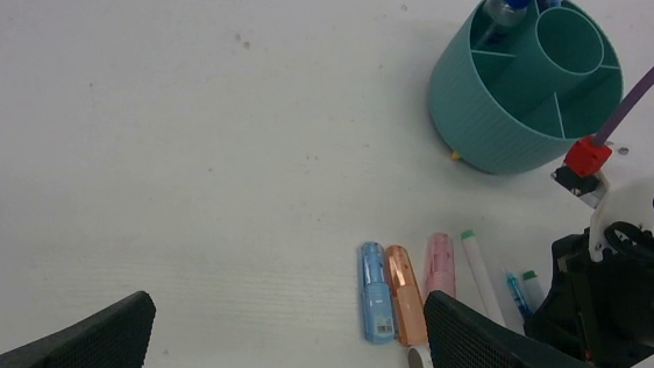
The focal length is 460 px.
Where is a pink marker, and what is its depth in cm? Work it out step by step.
Location: (441, 266)
Edge pixels: (425, 266), (454, 266)
Size in pixels = 454 - 425 = 29 px
Physical size ≈ 2.6 cm
Depth = focal length × physical size / size in pixels = 460 × 2.6 / 29 = 41.2 cm
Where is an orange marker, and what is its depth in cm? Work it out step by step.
Location: (403, 296)
Edge pixels: (397, 246), (415, 345)
Size in pixels = √((415 - 397)² + (345 - 246)²) = 101 px
Physical size ≈ 8.4 cm
Depth = focal length × physical size / size in pixels = 460 × 8.4 / 101 = 38.3 cm
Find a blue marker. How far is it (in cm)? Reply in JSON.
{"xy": [374, 292], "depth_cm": 37.7}
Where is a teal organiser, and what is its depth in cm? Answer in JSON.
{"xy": [500, 127], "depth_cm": 36.3}
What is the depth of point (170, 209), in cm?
37.1
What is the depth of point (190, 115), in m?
0.395
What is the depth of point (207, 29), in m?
0.420
